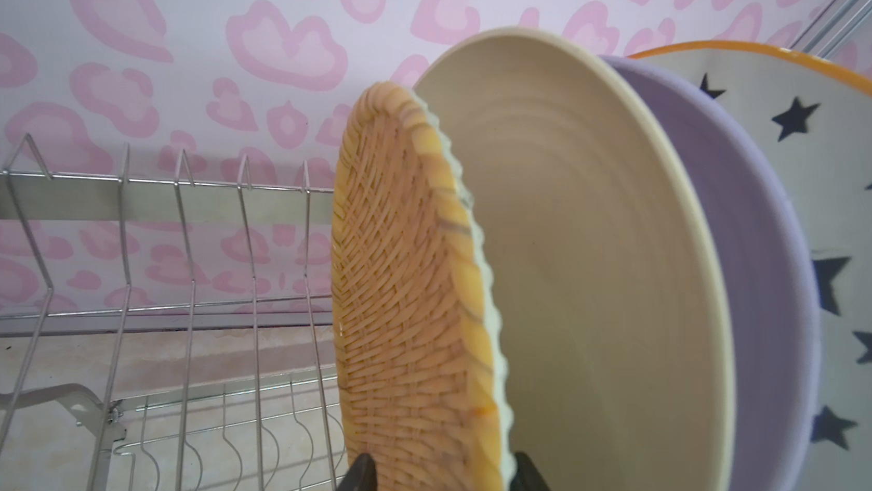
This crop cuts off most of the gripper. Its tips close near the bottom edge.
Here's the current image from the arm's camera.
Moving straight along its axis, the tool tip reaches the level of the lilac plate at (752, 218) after 1.7 centimetres.
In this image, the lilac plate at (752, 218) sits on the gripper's right.
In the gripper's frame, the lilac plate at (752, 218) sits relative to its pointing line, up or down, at 6.2 centimetres up.
